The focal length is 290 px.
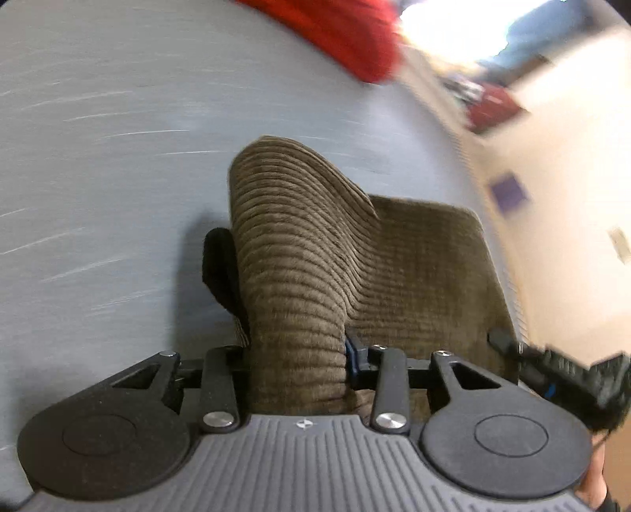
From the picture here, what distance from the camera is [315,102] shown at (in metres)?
0.52

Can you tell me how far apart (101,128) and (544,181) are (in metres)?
1.94

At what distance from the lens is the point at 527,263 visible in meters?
1.30

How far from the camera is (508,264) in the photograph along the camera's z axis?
1.07 metres

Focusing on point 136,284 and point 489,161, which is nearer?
point 136,284

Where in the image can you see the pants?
(418, 276)

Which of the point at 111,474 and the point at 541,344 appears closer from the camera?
the point at 111,474

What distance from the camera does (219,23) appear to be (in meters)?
0.43

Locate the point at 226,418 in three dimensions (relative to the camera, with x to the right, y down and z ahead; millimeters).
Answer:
(-20, 37, 62)

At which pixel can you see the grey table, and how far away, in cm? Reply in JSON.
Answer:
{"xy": [118, 177], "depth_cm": 21.4}

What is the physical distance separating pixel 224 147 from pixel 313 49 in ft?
1.97

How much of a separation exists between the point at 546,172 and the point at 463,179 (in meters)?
0.74

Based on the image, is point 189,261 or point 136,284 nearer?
point 136,284

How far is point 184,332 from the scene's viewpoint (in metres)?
0.21

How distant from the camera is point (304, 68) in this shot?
0.56m

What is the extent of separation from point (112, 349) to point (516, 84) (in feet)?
7.39

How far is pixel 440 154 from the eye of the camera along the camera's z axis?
1048 millimetres

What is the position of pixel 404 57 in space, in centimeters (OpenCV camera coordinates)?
(44.9, -99.4, 111.7)

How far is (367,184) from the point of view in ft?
1.65
